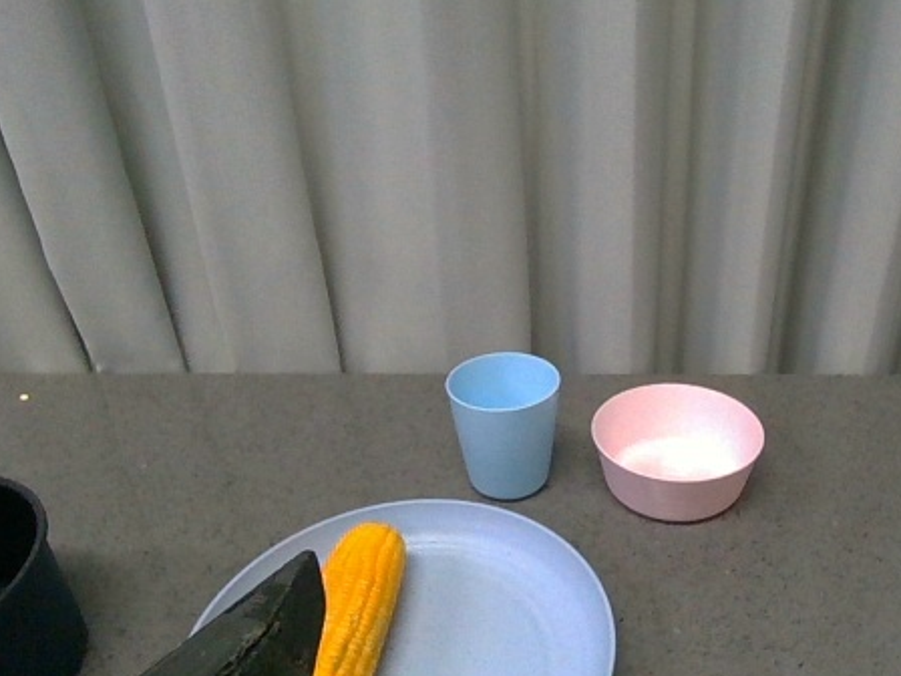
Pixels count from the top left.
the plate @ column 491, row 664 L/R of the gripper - left
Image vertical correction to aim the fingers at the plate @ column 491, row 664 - down
